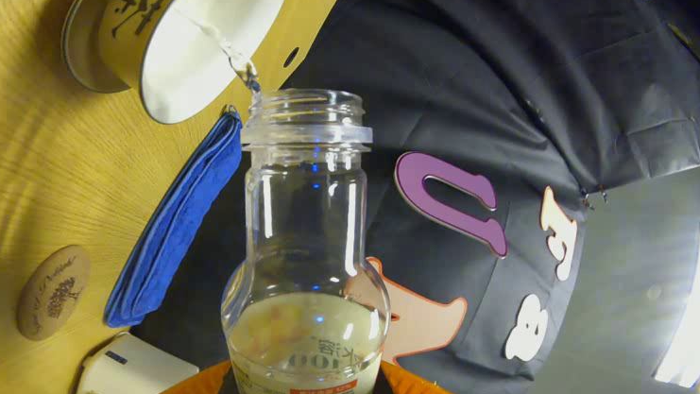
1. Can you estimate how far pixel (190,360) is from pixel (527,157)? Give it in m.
1.157 meters
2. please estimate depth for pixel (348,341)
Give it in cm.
8.3 centimeters
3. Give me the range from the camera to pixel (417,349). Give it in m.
0.611 meters
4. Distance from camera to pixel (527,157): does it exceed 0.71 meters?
Yes
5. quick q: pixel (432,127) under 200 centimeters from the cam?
Yes
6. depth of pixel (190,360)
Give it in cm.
44.7 centimeters
